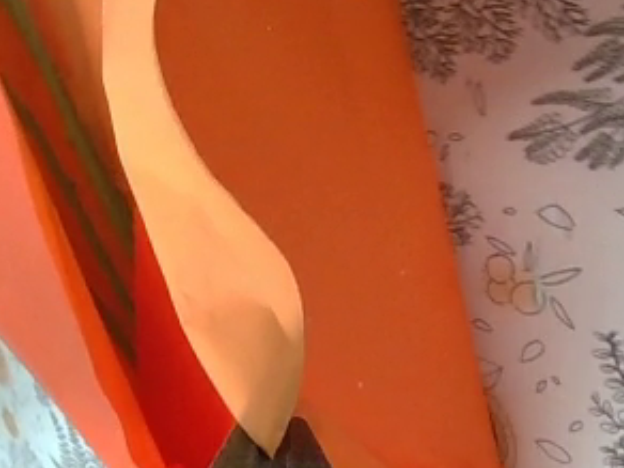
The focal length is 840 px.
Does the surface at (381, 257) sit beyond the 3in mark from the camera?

yes

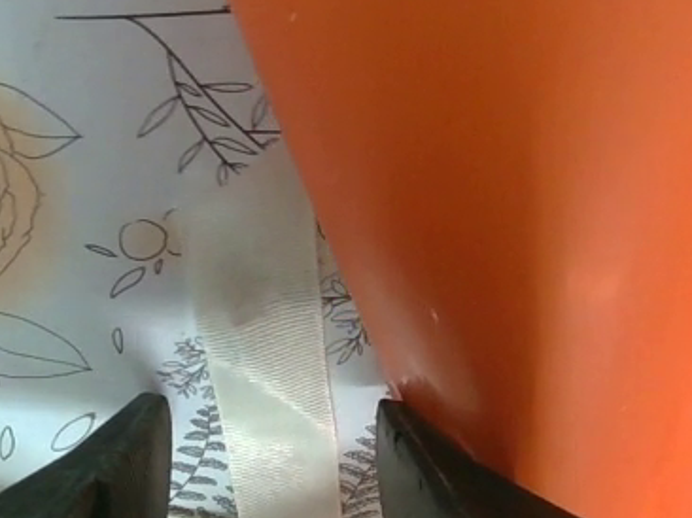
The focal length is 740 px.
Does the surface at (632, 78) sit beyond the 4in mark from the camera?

yes

